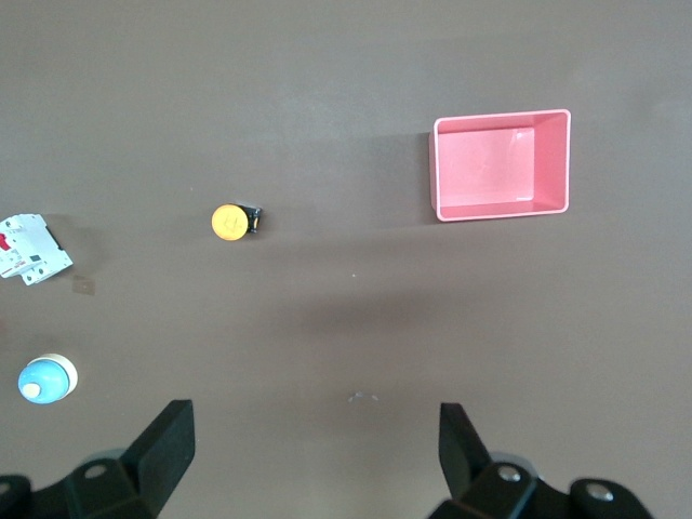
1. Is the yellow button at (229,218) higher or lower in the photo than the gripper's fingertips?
In the photo, the yellow button at (229,218) appears higher than the gripper's fingertips.
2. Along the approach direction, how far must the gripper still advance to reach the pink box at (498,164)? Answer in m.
Approximately 0.366 m.
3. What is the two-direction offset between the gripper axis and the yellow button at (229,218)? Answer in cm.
It's 11.5 cm to the left and 7.1 cm up.
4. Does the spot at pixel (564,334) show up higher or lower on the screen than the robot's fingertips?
In the picture, the spot at pixel (564,334) appears higher than the robot's fingertips.
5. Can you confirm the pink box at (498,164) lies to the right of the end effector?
Yes.
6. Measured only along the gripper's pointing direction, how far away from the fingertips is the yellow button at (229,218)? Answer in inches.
Roughly 11.8 in.
